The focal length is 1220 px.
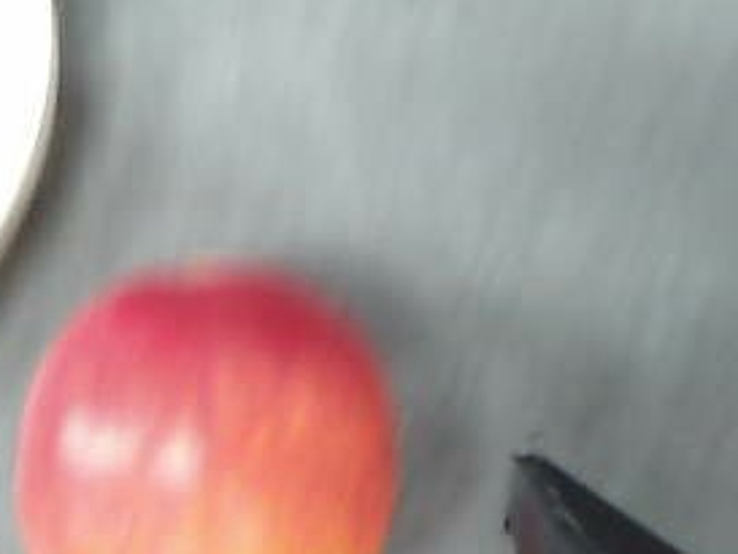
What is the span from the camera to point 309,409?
22.7 centimetres

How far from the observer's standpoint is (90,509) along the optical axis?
0.219m

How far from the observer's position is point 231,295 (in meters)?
0.239

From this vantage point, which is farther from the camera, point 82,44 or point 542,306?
point 82,44

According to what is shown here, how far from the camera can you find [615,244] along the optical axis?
0.285m

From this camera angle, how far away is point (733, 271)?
27.6cm

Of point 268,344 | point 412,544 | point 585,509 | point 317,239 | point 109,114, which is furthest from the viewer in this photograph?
point 109,114

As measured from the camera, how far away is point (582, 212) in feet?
0.948

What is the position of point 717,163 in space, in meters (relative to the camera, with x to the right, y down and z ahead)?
(0.078, -0.026, 0.285)

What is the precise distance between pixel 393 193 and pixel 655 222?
2.43 inches

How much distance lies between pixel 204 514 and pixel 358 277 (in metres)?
0.095

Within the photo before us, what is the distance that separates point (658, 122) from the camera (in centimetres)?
29.1

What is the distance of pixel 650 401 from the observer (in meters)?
0.272

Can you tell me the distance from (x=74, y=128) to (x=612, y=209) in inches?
5.83

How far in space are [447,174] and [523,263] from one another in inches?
1.18

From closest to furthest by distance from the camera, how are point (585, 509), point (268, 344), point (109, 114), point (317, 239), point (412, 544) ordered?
point (585, 509), point (268, 344), point (412, 544), point (317, 239), point (109, 114)

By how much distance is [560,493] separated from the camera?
12.0 centimetres

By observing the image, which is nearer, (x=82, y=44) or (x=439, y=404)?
(x=439, y=404)

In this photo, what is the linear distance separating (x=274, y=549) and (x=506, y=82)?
0.138 m

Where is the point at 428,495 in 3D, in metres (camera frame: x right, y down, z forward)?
(0.013, 0.048, 0.277)

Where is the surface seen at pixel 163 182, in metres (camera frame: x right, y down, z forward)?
(-0.055, -0.025, 0.321)

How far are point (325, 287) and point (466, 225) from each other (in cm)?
3.7

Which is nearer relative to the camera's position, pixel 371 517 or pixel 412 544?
pixel 371 517
